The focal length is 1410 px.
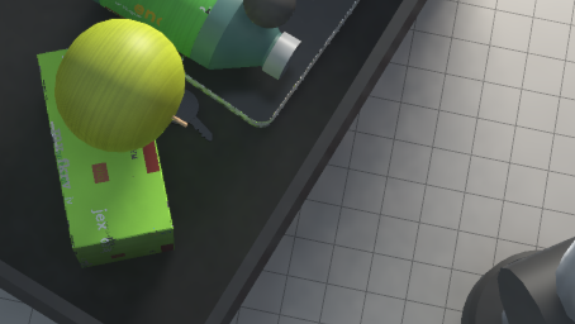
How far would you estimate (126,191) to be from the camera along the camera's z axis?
882mm

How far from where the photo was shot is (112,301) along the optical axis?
94.4 centimetres

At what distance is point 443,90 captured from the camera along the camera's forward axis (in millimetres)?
996

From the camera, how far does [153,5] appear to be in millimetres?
925

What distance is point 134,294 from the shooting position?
3.103 feet

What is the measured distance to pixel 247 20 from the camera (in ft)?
3.033

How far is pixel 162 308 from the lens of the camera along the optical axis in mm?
945

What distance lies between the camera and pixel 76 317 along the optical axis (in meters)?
0.823

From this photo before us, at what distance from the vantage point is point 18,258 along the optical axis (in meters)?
0.946
